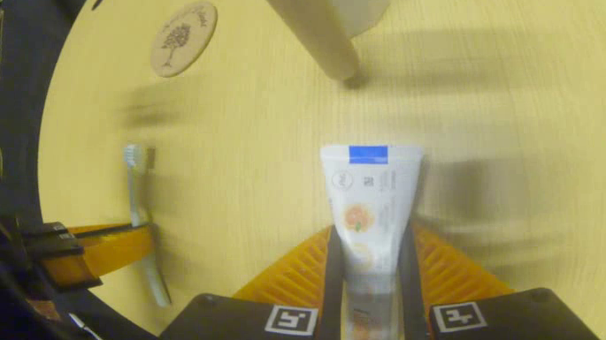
The depth of the coaster located at (x=185, y=38) is 9 inches.
Along the optical axis, the toothbrush located at (x=134, y=185) is offset behind the wooden handle located at (x=310, y=18) by 5 inches.
The vector from the white toothpaste tube located at (x=368, y=201) to the surface at (x=242, y=41) has a length of 7 inches.
